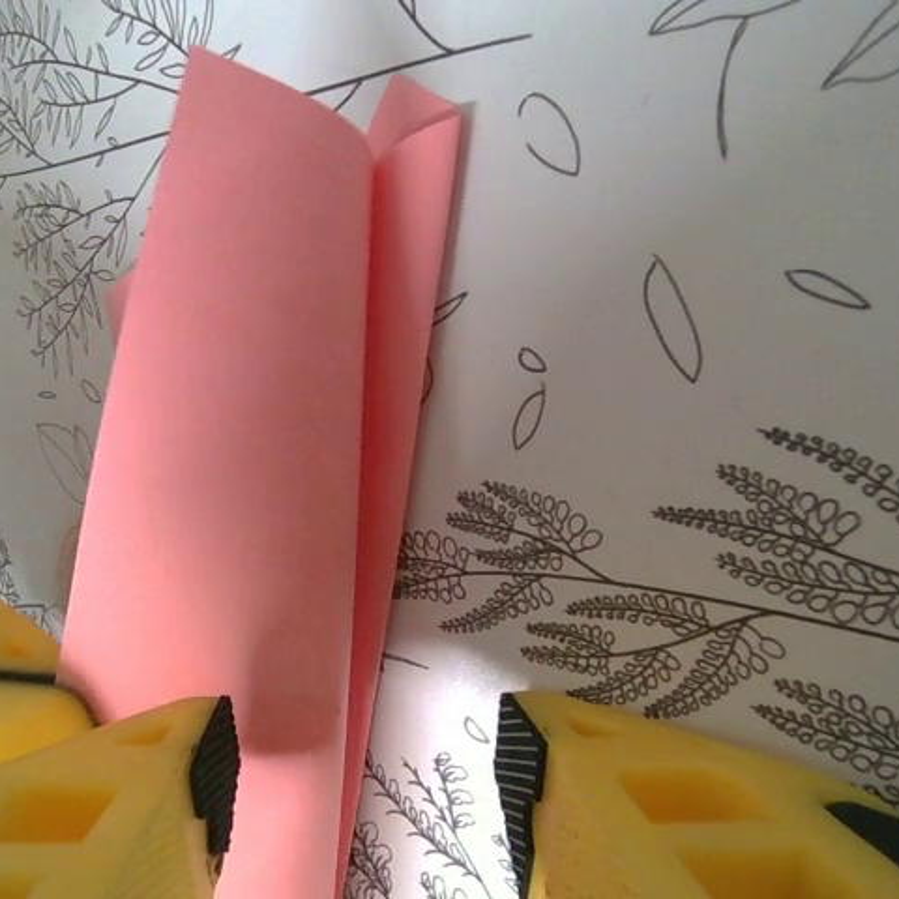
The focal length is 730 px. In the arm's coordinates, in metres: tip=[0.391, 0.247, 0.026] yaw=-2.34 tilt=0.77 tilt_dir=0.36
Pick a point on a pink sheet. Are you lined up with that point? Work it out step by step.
Pink sheet: at (253, 454)
Spot straight below the gripper: (429, 691)
Gap right in the picture ≈ -0.011 m
Gap up in the picture ≈ 0.036 m
Picture right, in the arm's axes = (cos(yaw), sin(yaw)) = (cos(-2.34), sin(-2.34)) = (-0.696, -0.718)
Picture up, in the arm's axes = (-sin(yaw), cos(yaw)) = (0.718, -0.696)
Move = gap right · picture right + gap up · picture up = -0.011 · (-0.696, -0.718) + 0.036 · (0.718, -0.696) = (0.034, -0.017) m
Target = tip + move = (0.391, 0.247) + (0.034, -0.017) = (0.425, 0.230) m
Length of the move = √(0.034² + (-0.017)²) = 0.038 m
Lined up (within 0.02 m)? 0.038 ≥ 0.02, so no
